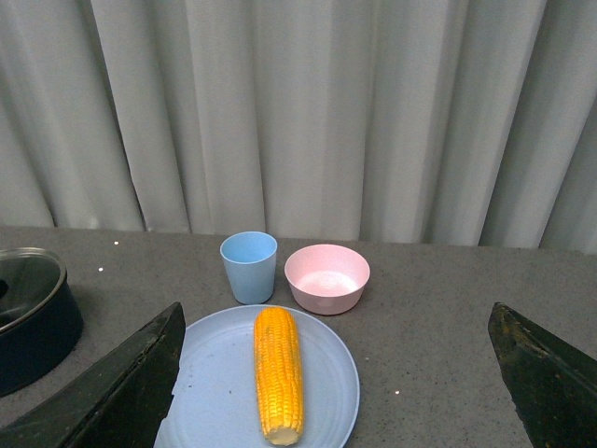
How far does the point at column 136, row 337 lie from the point of view of this shot? Use a full sentence.
=> From where the picture was taken, the point at column 136, row 337 is about 8.2cm away.
How far does the point at column 159, row 77 lie from the point of view of this shot? Use a full sentence.
=> From where the picture was taken, the point at column 159, row 77 is about 55.9cm away.
How far does the point at column 225, row 201 lie from the point of view of this shot? Use a full sentence.
=> From where the picture was taken, the point at column 225, row 201 is about 65.6cm away.
